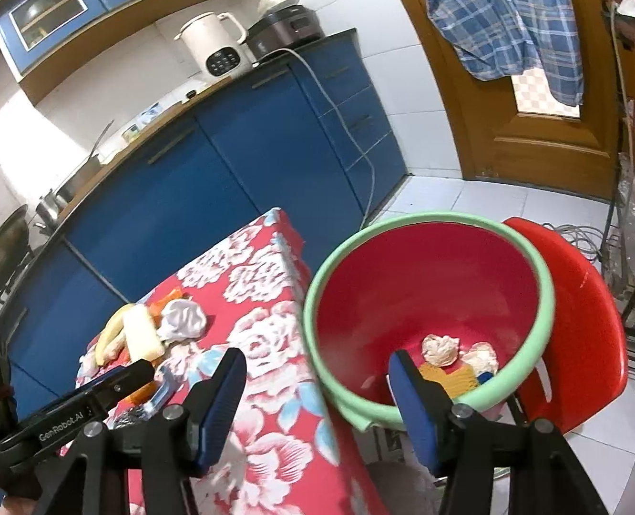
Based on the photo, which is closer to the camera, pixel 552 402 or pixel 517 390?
pixel 552 402

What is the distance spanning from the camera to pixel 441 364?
0.41 m

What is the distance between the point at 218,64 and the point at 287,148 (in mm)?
396

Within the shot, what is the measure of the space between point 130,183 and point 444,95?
1.11 meters

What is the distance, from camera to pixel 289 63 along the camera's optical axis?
831mm

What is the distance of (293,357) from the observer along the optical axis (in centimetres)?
25.1

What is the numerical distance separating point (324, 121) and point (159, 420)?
107.1cm

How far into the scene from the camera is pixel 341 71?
0.98 m

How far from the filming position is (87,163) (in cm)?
69.2

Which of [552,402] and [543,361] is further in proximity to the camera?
[543,361]

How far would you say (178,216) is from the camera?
72.7 centimetres

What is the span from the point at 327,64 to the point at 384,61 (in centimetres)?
25.9

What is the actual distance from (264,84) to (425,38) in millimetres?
610

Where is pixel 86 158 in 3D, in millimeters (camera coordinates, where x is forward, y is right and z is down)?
(855, -924, -419)

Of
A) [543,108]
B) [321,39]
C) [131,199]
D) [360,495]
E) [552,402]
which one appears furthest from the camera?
[321,39]

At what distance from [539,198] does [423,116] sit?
23.48 inches

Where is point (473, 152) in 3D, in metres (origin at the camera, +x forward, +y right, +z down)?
(1.052, 0.651, -0.453)

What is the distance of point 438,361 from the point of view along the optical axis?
0.41 metres

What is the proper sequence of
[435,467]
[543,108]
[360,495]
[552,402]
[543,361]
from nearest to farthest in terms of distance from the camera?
[435,467]
[360,495]
[552,402]
[543,361]
[543,108]

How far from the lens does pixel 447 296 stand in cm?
39.2

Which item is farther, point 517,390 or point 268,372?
point 517,390

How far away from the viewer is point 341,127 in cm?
104.5

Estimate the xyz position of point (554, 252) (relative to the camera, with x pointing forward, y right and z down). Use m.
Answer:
(0.264, 0.280, -0.012)
